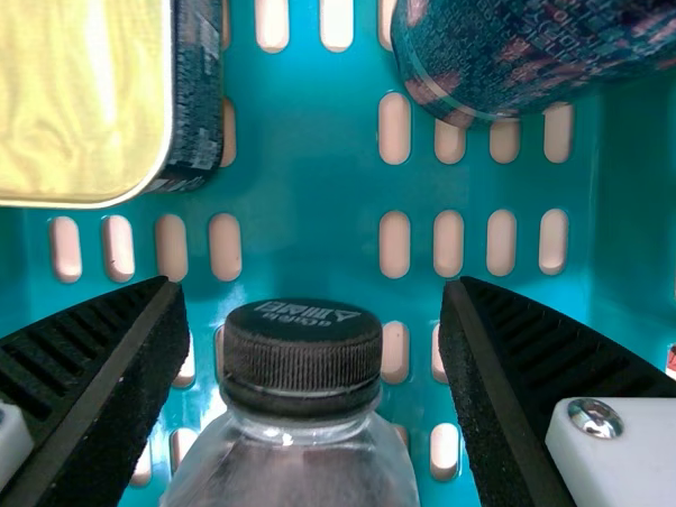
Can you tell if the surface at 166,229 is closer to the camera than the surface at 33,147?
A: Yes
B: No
B
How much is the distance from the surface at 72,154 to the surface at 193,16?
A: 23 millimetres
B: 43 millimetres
B
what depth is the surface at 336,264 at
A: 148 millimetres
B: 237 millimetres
A
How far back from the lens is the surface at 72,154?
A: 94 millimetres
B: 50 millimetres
A
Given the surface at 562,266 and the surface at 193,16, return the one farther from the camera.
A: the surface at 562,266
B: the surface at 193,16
A
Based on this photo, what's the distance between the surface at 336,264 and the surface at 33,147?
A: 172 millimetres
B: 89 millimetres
B
